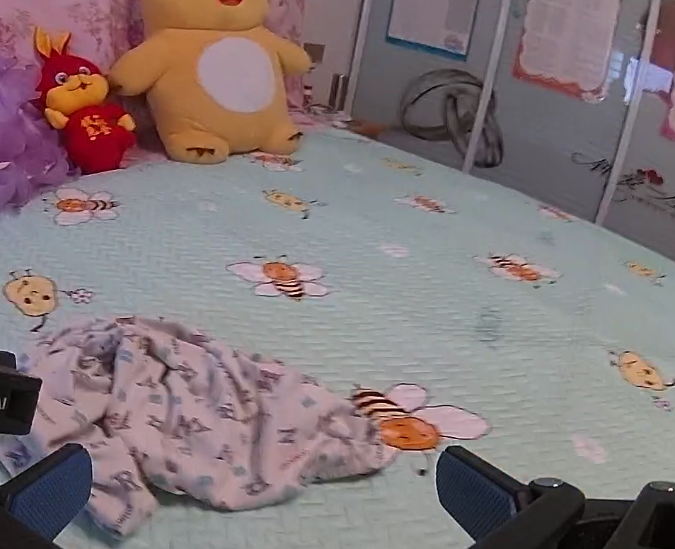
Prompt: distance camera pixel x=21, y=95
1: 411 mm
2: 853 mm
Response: 2

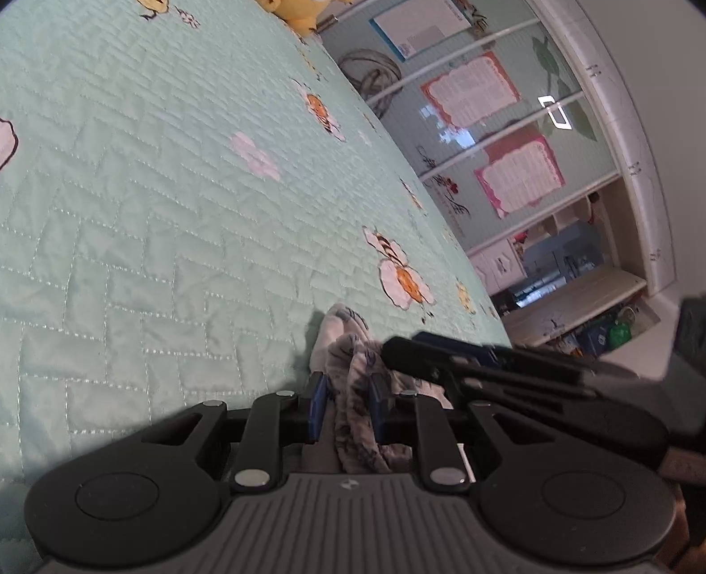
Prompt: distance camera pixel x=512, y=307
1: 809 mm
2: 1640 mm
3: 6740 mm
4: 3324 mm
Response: 4

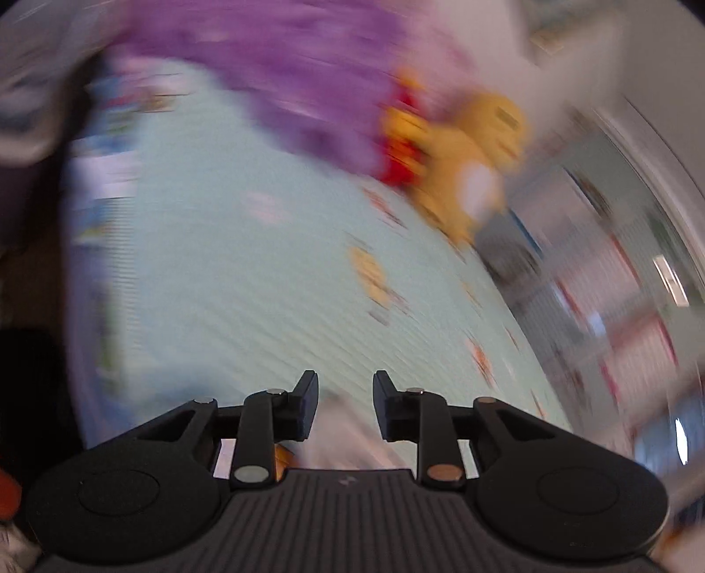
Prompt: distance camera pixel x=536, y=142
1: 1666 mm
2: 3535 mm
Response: 1

